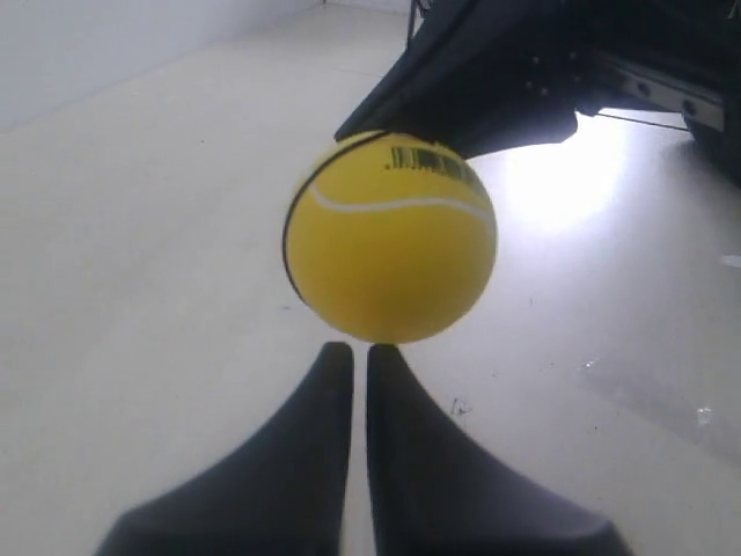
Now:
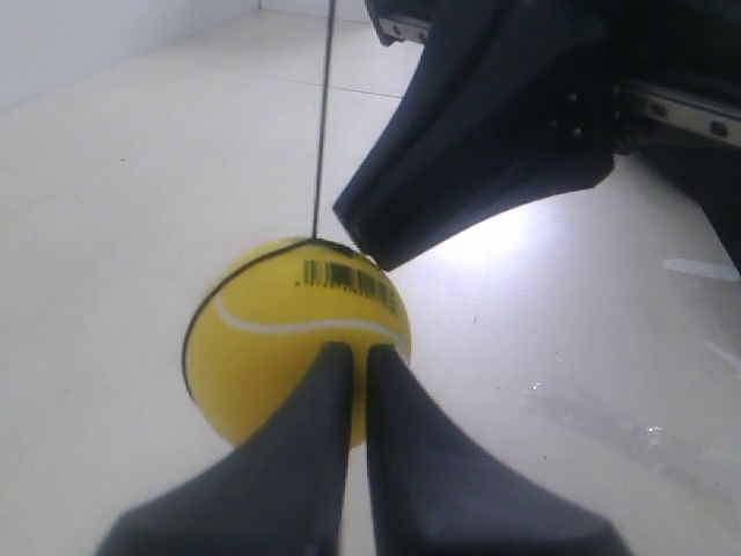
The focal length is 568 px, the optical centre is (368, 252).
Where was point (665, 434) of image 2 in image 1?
[714, 416]
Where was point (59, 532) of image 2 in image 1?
[153, 456]
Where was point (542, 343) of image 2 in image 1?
[596, 326]
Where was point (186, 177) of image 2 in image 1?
[257, 158]
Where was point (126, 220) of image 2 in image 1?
[203, 194]
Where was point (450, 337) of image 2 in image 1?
[506, 315]
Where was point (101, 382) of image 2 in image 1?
[186, 333]
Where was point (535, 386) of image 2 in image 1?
[588, 364]
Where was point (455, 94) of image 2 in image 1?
moved
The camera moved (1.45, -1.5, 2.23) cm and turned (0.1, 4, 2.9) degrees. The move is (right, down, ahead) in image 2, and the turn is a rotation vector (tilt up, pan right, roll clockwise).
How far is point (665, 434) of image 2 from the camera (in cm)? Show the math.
Match in image 1: (714, 416)
Lens distortion: small
Corrected for the turn = (714, 416) rotated by (-0.1, -4, -2.9) degrees = (669, 395)
Parallax in y = 395 - 434 = -39 px
Pixels from centre = 395 - 252 = 143 px
Depth = (focal length · move down - pixels from centre · move ahead) / parallax = (568 · (-1.5) - 143 · 2.23) / (-39) = (-852 - 318.89) / (-39) = -1170.89 / (-39) = 30.0 cm
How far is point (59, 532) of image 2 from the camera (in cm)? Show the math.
Match in image 1: (153, 456)
Lens distortion: small
Corrected for the turn = (153, 456) rotated by (-0.1, -4, -2.9) degrees = (117, 475)
Parallax in x = 117 - 59 = 58 px
Pixels from centre = 117 - 368 = -251 px
Depth = (focal length · move right - pixels from centre · move ahead) / parallax = (568 · 1.45 - (-251) · 2.23) / 58 = (823.6 - (-559.73)) / 58 = 1383.33 / 58 = 23.9 cm
